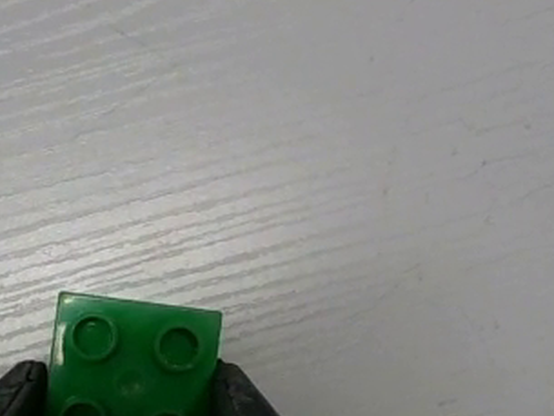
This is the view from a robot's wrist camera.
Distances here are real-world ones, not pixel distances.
> Say how far the spot at pixel (382,111) is from the spot at pixel (500,244). No need to be exact.
~4 cm
> How far is the spot at pixel (518,204) from me, looking through this camera? No need to be exact.
~17 cm
> please estimate depth for the spot at pixel (382,111)
No need to be exact.
~17 cm
> The spot at pixel (260,235) and the spot at pixel (175,9): distance? No need to be exact.
~5 cm
